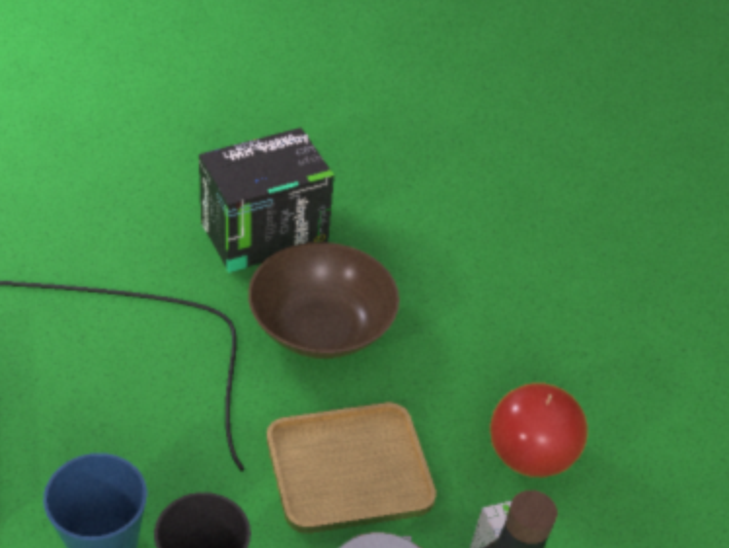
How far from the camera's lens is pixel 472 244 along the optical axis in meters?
1.245

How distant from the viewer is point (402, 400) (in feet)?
3.572

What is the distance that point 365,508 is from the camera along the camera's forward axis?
3.270 ft

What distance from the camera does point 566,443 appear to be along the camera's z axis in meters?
0.992

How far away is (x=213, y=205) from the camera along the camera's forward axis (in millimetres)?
1170

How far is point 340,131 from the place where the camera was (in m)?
1.361

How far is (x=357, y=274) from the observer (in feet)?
3.820

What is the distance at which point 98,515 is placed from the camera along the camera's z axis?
3.162 ft
